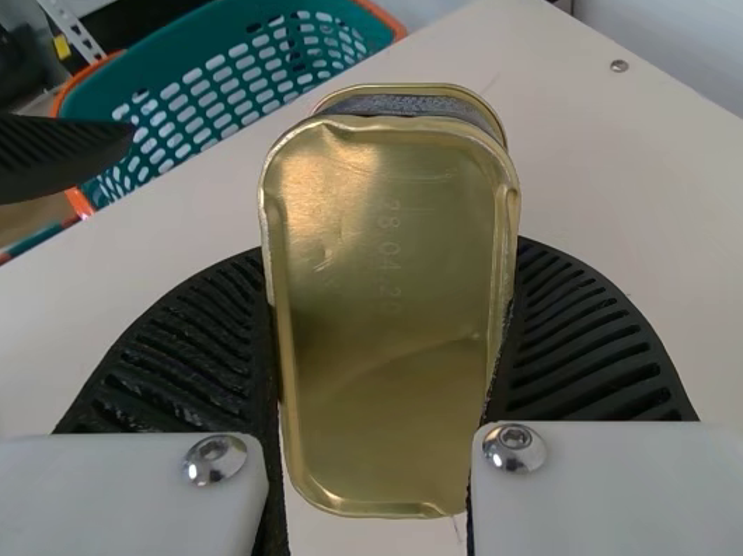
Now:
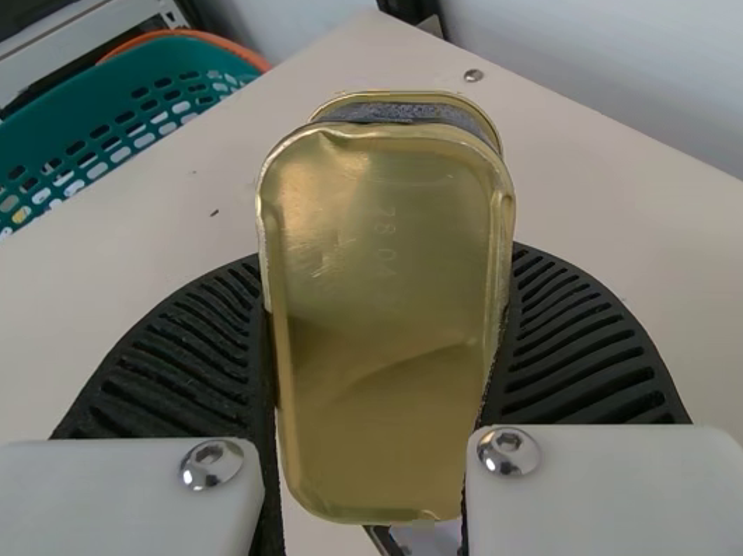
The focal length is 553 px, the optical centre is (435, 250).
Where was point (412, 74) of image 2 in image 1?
[558, 55]
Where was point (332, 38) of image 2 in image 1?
[474, 7]
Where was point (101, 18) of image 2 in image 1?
out of view
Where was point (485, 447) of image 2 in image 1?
on the gripper
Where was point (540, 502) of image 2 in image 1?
on the gripper
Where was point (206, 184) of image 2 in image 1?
hidden
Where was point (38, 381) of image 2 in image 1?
hidden
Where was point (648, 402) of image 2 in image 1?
on the gripper
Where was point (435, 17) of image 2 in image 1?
out of view
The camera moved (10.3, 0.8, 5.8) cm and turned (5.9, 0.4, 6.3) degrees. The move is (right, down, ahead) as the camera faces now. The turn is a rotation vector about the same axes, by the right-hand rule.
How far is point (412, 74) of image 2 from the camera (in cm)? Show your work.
Match in image 1: (558, 55)
Lens distortion: small
With the camera's turn undone = (558, 55) rotated by (-5.9, -0.4, -6.3) degrees = (532, 106)
Shift in x = 532 − 412 = 120 px
Pixels from centre = 532 − 435 = 97 px
Depth = (focal length × move right − pixels from centre × move ahead) ÷ shift = (553 × 10.3 − 97 × 5.8) ÷ 120 = (5695.9 − 562.6) ÷ 120 = 5133.3 ÷ 120 = 42.8 cm
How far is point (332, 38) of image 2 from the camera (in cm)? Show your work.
Match in image 1: (474, 7)
Lens distortion: small
With the camera's turn undone = (474, 7) rotated by (-5.9, -0.4, -6.3) degrees = (446, 70)
Shift in x = 446 − 332 = 114 px
Pixels from centre = 446 − 435 = 11 px
Depth = (focal length × move right − pixels from centre × move ahead) ÷ shift = (553 × 10.3 − 11 × 5.8) ÷ 114 = (5695.9 − 63.8) ÷ 114 = 5632.1 ÷ 114 = 49.4 cm
